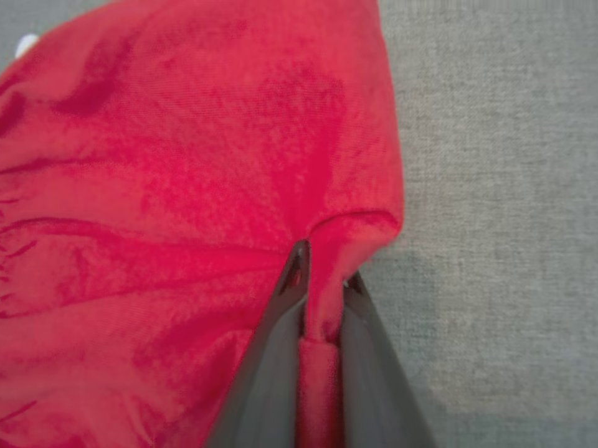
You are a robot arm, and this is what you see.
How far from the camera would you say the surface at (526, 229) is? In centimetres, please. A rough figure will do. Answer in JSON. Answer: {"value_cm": 10}
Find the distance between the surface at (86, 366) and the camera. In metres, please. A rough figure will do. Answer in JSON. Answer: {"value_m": 0.12}
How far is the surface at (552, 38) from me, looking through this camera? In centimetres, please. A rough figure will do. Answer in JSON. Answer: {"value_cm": 11}
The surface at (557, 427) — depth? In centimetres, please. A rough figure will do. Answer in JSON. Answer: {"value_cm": 9}
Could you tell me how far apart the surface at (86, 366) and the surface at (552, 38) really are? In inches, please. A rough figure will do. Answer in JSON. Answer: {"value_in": 9}
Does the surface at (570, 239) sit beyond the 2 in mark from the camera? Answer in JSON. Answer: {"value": true}
